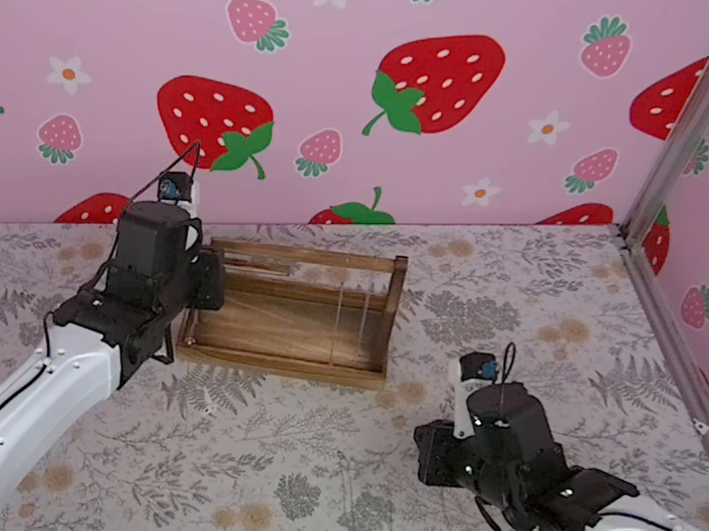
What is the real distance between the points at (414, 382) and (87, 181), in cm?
61.1
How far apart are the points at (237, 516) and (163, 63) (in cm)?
63.1
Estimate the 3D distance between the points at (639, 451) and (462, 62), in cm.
58.7
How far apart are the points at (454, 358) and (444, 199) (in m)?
0.300
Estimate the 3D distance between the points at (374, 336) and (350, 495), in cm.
24.4
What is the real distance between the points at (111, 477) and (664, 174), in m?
0.965
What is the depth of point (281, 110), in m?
1.105
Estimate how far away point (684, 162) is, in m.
1.138
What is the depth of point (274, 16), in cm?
99.1
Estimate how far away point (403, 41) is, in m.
1.024
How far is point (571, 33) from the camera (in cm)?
101.9
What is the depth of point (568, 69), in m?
1.055
